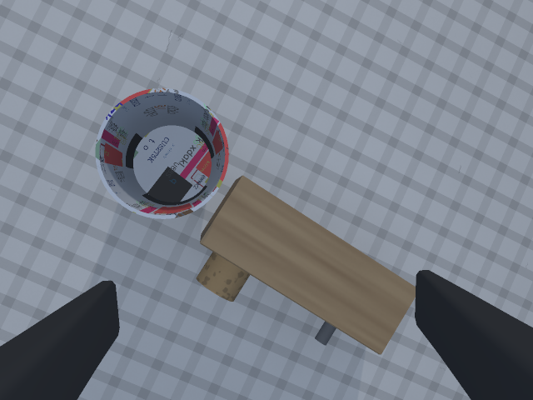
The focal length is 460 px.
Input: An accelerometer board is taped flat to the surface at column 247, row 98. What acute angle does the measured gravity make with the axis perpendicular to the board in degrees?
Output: 0
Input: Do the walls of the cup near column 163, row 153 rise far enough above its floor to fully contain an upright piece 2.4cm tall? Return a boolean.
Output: true
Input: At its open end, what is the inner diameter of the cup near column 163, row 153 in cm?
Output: 4.5
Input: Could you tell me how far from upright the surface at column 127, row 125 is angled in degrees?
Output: 5
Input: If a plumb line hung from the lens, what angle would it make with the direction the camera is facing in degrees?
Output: 7
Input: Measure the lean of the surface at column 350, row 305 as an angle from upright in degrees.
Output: 90
